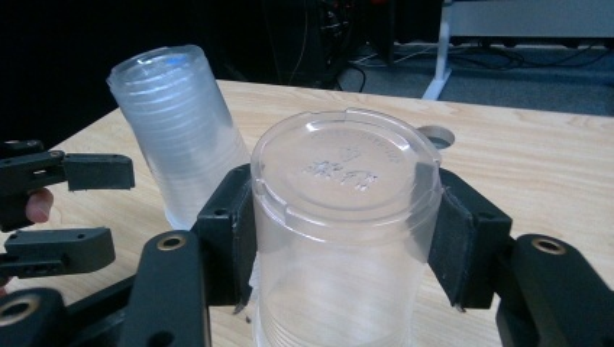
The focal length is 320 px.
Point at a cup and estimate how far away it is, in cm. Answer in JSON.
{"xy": [346, 185], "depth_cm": 8.0}
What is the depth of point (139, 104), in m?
0.156
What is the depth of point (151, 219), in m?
0.345
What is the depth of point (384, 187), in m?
0.079
